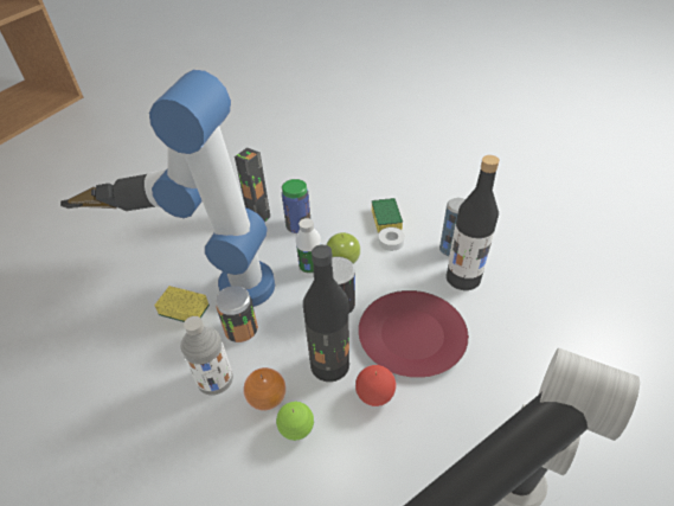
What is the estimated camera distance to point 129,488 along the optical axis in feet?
2.56

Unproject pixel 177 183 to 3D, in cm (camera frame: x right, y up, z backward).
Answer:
(-30.3, 13.1, -94.4)

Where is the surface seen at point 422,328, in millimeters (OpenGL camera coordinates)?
(171, -153, -994)

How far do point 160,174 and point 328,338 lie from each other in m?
0.48

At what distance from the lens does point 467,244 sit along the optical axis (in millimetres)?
984

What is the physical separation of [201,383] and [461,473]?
0.55 metres

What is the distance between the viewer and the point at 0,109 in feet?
5.62

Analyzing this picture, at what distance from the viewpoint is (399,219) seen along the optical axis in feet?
3.93

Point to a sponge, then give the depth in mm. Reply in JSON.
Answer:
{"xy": [181, 303], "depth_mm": 1021}

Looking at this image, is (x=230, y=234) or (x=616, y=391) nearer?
(x=616, y=391)

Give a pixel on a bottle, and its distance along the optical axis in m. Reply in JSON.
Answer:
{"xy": [326, 320], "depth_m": 0.787}

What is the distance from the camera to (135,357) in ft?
3.18

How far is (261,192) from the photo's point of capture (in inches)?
47.11

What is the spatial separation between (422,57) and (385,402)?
1467 millimetres

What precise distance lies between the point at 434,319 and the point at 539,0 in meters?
1.90

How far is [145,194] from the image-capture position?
39.15 inches

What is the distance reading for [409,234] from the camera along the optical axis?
1.21m
